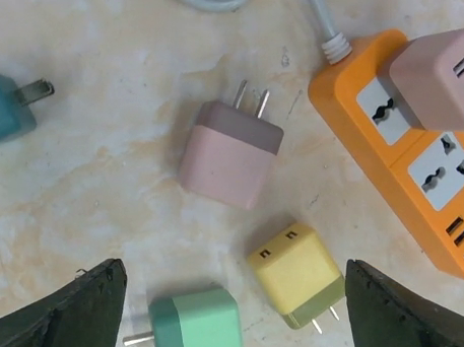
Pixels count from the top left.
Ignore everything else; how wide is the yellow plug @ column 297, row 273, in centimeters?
4
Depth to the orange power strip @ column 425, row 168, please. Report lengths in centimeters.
24
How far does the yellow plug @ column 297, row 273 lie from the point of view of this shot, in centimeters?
23
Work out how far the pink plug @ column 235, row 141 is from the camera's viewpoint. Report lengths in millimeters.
211
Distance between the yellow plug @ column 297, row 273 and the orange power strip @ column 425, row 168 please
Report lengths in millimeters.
90
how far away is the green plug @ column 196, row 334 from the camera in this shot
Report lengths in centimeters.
22
